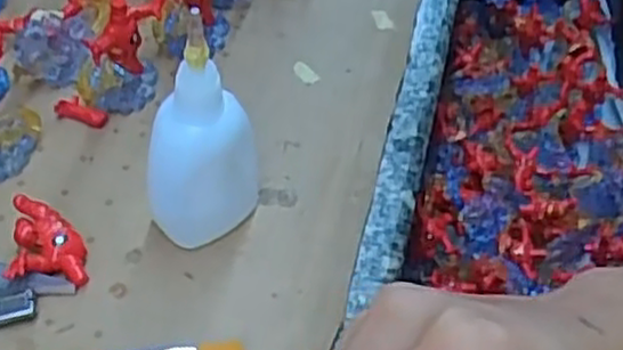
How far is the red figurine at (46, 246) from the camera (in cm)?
32.4
